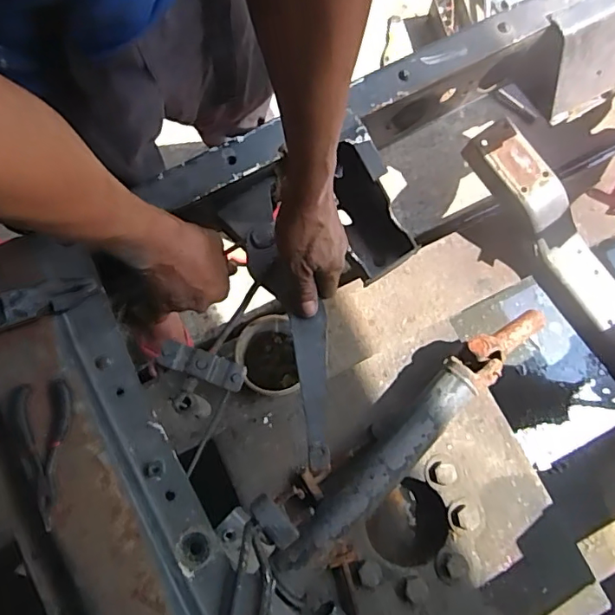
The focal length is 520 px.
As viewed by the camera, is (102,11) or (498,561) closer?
(102,11)

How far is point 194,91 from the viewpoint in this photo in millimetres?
631

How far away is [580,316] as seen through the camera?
0.872 meters

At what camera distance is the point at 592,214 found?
936 mm

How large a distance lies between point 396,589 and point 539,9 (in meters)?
0.819

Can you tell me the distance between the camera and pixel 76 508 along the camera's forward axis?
0.439 m

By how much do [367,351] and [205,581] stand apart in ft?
1.592

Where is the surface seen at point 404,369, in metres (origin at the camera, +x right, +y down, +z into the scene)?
(0.164, 0.104, 0.888)

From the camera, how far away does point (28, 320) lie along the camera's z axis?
471mm

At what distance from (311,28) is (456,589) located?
81.5 centimetres

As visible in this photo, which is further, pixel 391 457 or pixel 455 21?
pixel 455 21

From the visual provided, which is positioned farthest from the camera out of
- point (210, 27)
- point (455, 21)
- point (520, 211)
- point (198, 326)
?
point (455, 21)

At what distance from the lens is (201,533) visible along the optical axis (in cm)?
46.5

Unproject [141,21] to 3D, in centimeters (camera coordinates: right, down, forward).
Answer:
(-14.5, -25.1, 44.5)

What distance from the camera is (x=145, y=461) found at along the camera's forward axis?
0.476m

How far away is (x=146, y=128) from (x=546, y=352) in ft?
3.503

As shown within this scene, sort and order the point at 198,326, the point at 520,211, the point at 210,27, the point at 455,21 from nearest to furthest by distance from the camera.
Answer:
the point at 210,27 < the point at 520,211 < the point at 198,326 < the point at 455,21

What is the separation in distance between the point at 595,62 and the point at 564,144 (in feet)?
2.399

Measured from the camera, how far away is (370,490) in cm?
77.5

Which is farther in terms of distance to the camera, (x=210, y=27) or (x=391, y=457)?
(x=391, y=457)

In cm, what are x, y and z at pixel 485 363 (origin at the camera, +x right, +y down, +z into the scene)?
(27.4, 8.6, 81.1)

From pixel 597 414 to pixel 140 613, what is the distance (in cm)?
113.6

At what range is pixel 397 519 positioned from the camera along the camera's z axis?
2.946 feet
